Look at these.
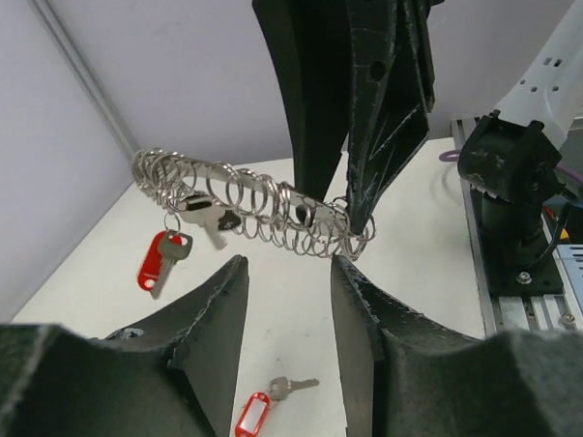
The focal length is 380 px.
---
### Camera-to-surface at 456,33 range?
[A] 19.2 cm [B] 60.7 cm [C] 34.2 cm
[B] 60.7 cm

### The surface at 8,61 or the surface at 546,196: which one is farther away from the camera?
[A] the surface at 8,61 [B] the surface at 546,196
[A] the surface at 8,61

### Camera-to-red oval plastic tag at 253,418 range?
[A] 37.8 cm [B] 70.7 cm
[A] 37.8 cm

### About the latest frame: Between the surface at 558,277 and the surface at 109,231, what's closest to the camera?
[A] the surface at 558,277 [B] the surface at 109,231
[A] the surface at 558,277

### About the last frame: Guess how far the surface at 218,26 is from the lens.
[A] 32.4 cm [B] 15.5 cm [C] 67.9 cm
[C] 67.9 cm

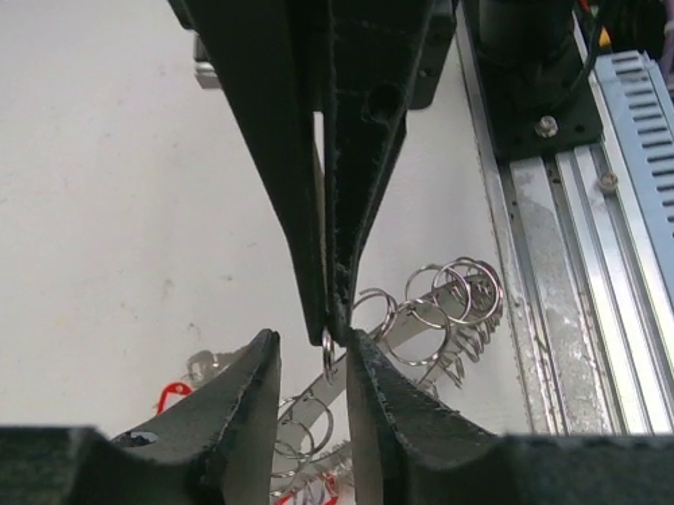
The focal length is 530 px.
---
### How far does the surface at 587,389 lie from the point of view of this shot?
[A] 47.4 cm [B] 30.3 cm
[B] 30.3 cm

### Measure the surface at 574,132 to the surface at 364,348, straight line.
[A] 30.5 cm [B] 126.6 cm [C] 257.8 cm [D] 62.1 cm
[A] 30.5 cm

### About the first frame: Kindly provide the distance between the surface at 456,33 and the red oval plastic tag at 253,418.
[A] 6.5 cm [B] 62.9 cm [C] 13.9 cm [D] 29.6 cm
[B] 62.9 cm

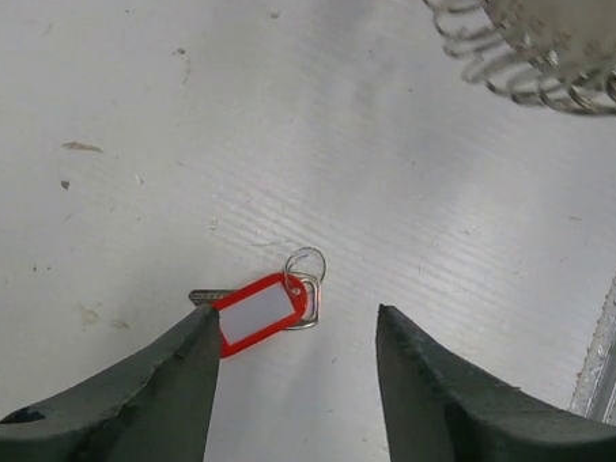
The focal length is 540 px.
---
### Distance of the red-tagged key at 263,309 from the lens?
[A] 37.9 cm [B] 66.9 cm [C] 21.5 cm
[C] 21.5 cm

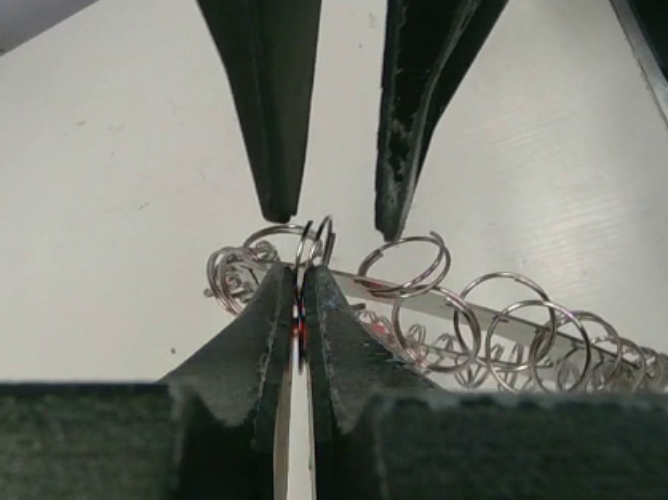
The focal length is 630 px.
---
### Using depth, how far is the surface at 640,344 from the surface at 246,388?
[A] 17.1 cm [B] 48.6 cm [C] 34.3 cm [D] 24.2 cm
[C] 34.3 cm

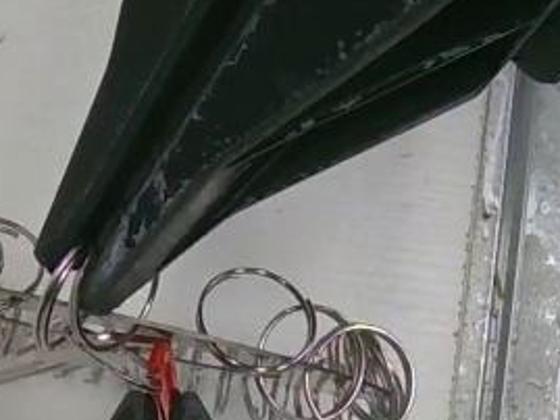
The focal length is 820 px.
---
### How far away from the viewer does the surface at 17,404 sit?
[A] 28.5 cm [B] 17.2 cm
[A] 28.5 cm

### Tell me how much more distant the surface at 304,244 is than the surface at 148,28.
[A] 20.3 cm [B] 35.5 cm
[A] 20.3 cm

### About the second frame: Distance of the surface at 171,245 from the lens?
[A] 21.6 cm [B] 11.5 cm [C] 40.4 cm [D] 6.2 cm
[C] 40.4 cm

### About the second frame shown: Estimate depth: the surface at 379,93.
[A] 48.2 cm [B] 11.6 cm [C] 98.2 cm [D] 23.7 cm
[B] 11.6 cm

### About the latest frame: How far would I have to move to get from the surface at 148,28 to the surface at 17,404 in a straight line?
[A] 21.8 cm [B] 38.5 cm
[A] 21.8 cm

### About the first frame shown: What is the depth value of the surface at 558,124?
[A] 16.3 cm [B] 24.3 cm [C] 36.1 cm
[C] 36.1 cm

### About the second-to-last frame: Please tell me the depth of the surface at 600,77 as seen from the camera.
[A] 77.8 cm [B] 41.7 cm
[B] 41.7 cm

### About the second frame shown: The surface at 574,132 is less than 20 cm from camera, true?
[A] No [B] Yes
[A] No

